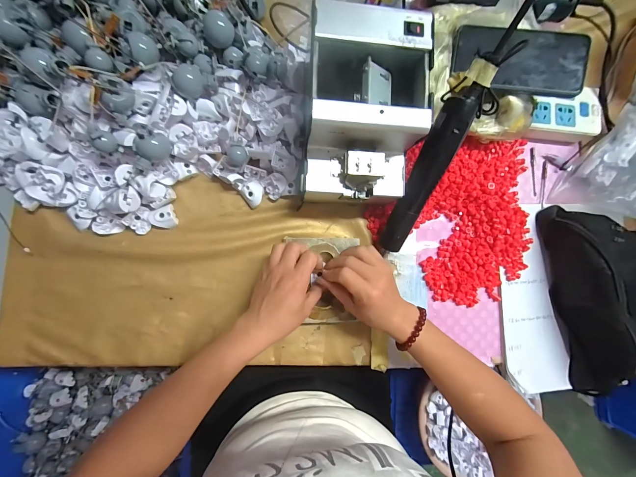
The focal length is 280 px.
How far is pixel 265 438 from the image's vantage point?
1.021 ft

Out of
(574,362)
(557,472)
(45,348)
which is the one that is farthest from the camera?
(574,362)

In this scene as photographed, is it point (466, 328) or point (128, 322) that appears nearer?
point (128, 322)

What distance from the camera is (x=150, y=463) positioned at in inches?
10.11

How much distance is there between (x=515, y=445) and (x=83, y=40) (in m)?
0.647

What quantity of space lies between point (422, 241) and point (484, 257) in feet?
0.318

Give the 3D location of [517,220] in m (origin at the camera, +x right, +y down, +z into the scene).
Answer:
(0.320, -0.029, 0.444)

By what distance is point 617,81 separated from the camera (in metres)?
0.511

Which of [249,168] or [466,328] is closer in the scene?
[249,168]

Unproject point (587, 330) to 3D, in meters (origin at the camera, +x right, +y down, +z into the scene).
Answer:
(0.405, 0.138, 0.417)

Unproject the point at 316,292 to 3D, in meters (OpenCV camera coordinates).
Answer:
(-0.002, 0.069, 0.358)

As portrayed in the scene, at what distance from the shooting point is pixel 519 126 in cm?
40.9

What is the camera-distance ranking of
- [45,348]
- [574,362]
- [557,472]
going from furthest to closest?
1. [574,362]
2. [45,348]
3. [557,472]

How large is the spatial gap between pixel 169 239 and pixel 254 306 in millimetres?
169

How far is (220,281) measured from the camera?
1.286ft

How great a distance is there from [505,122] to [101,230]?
59.0 centimetres

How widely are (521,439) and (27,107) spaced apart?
26.13 inches

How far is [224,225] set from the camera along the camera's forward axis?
0.395 m

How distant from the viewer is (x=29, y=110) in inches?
12.83

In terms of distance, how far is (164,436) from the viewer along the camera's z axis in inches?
10.60

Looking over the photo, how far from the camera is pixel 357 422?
35.4 cm

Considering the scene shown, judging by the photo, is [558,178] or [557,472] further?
[558,178]

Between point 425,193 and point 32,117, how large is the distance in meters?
0.482
